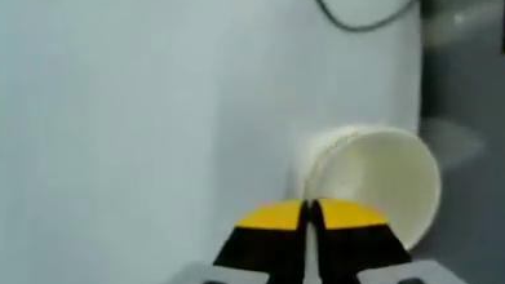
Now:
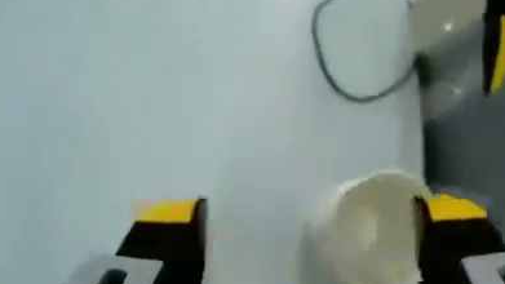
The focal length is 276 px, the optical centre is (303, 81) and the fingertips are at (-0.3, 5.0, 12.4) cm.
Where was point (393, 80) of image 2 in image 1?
[393, 10]
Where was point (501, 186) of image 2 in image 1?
[496, 131]
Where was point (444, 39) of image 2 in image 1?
out of view
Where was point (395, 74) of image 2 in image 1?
[396, 3]
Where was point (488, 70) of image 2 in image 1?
out of view
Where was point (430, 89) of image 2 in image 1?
[433, 20]
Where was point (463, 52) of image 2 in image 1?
out of view
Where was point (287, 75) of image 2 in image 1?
[275, 4]
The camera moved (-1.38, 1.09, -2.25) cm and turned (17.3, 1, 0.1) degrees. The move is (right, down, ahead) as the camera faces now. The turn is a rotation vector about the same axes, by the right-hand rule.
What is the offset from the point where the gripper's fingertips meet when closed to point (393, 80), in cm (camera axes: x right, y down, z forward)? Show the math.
Match in image 1: (393, 10)
Lens distortion: too large to triangulate
Depth ≈ 31.0 cm
Right of the camera ≈ 10.4 cm
Down from the camera ≈ -0.1 cm
Offset = (right, down, depth) - fingertips = (10.4, -0.1, 31.0) - (-0.3, 5.0, 12.4) = (10.7, -5.1, 18.6) cm
Between the fingers? no
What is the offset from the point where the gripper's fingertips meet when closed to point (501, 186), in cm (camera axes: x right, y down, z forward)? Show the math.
Match in image 1: (496, 131)
Lens distortion: too large to triangulate
Depth ≈ 20.9 cm
Right of the camera ≈ 19.9 cm
Down from the camera ≈ 10.5 cm
Offset = (right, down, depth) - fingertips = (19.9, 10.5, 20.9) - (-0.3, 5.0, 12.4) = (20.2, 5.5, 8.5) cm
Between the fingers? no
